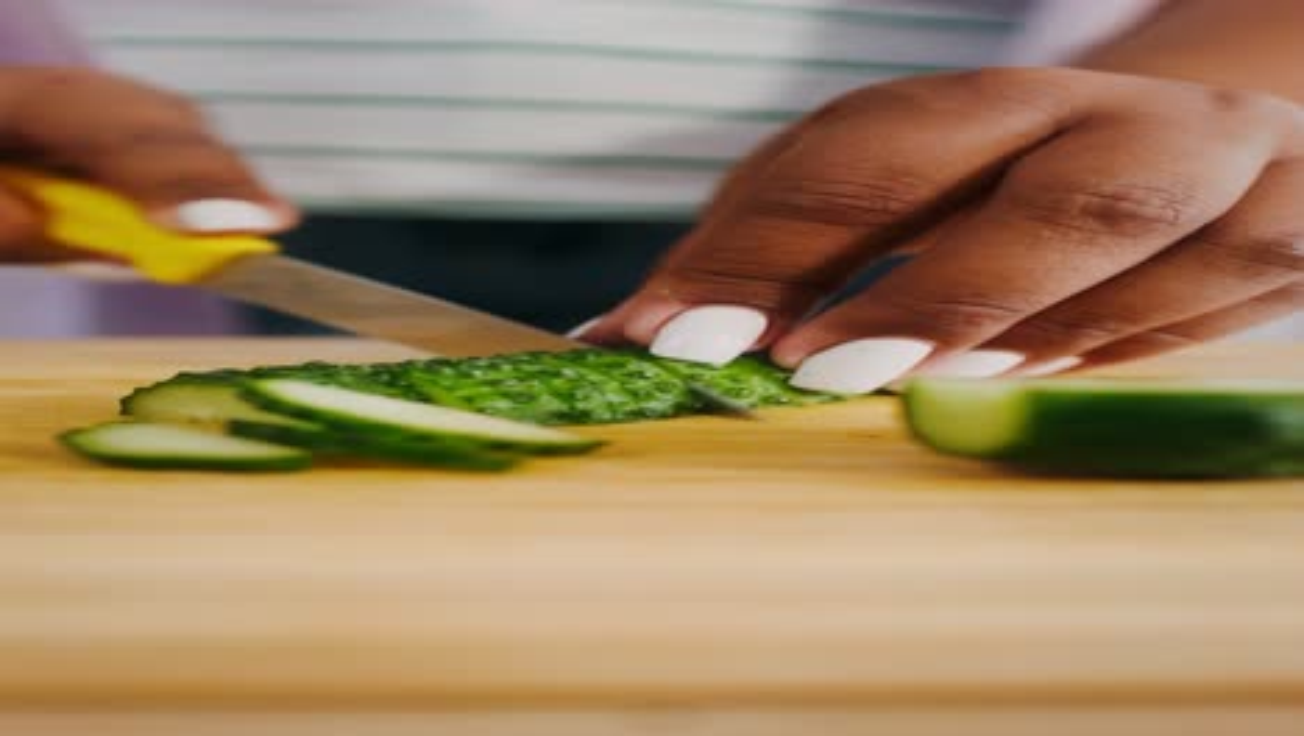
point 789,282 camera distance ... 395 mm
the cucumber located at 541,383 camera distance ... 355 mm
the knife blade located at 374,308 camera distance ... 399 mm
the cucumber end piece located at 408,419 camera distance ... 334 mm
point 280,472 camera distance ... 325 mm
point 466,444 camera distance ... 331 mm
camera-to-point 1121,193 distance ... 389 mm
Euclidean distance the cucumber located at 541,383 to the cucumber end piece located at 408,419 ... 27 mm
